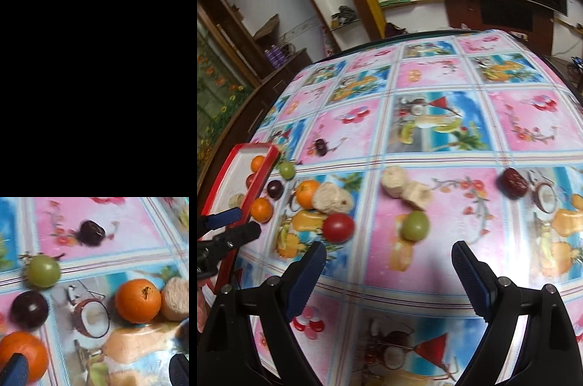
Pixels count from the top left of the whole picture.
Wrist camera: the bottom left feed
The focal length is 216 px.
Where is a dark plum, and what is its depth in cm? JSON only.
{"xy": [29, 310], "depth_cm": 14.4}
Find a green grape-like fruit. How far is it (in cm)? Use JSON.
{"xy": [43, 270], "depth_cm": 15.9}
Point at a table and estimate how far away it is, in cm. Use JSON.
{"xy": [66, 208], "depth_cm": 21.9}
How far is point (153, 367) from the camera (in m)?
0.158
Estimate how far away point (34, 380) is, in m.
0.127
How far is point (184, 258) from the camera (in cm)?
21.0
